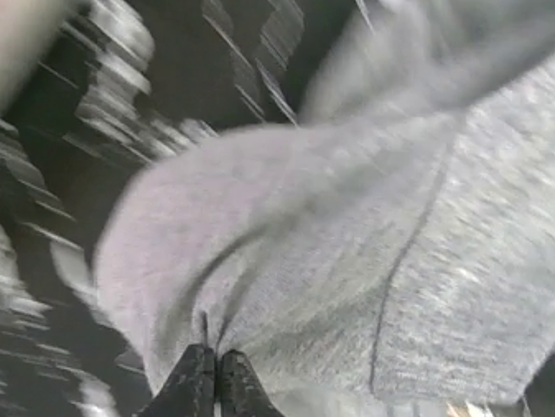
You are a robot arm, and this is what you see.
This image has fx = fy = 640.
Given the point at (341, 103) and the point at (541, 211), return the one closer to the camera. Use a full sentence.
Checking the point at (341, 103) against the point at (541, 211), the one with less depth is the point at (541, 211).
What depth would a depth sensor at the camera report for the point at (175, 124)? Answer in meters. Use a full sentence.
As far as I can tell, the point at (175, 124) is 0.314 meters from the camera.
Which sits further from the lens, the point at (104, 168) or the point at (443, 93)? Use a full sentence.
Seen from the camera, of the point at (443, 93) and the point at (104, 168) the further one is the point at (104, 168).
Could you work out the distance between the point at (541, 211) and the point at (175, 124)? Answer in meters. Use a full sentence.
The straight-line distance between the point at (541, 211) and the point at (175, 124) is 0.171 meters.
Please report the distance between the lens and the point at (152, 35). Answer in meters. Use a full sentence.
The distance between the lens and the point at (152, 35) is 0.318 meters.
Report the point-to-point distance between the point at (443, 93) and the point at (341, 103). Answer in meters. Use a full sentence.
In the real scene, the point at (443, 93) and the point at (341, 103) are separated by 0.044 meters, point to point.
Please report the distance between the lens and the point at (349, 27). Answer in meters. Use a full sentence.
The depth at the point at (349, 27) is 0.291 meters.
